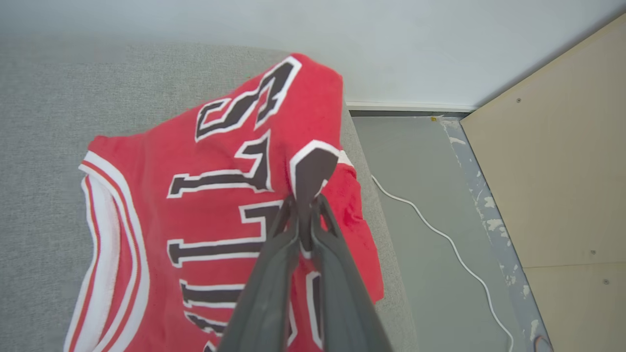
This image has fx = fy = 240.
From the camera's viewpoint, the closer of the spot at pixel (x=353, y=52) and the spot at pixel (x=77, y=182) is the spot at pixel (x=77, y=182).
From the camera's viewpoint, the closer of the spot at pixel (x=67, y=154) and the spot at pixel (x=184, y=35) is the spot at pixel (x=67, y=154).
The distance from the camera to the spot at pixel (x=76, y=170) is 7.8in.
The spot at pixel (x=52, y=71) appears at a camera distance of 8.7in.
Between the spot at pixel (x=76, y=170) and the spot at pixel (x=184, y=35), the distance is 12.7in.
The camera's distance to the spot at pixel (x=53, y=116) comes out to 8.1in.
Measured point to point, the spot at pixel (x=52, y=71) and the spot at pixel (x=67, y=154) are 4.0in apart.
